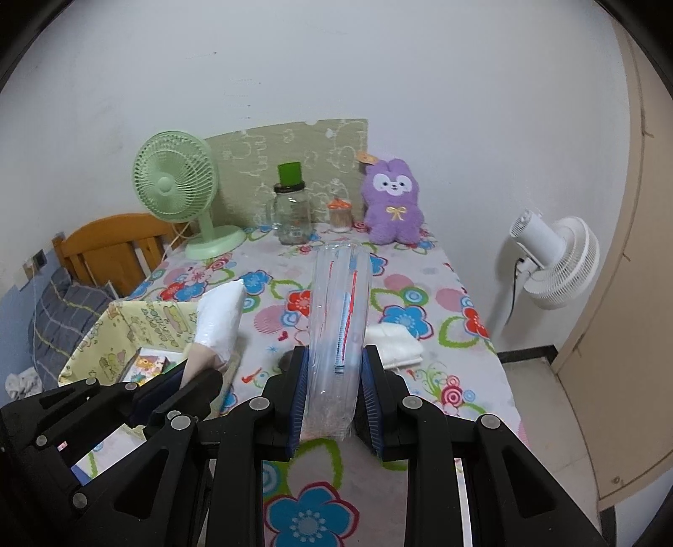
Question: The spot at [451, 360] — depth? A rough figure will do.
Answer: Roughly 30 cm

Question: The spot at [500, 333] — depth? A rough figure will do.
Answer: Roughly 94 cm

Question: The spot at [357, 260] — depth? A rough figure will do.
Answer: Roughly 14 cm

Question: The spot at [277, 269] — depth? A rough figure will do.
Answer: Roughly 51 cm

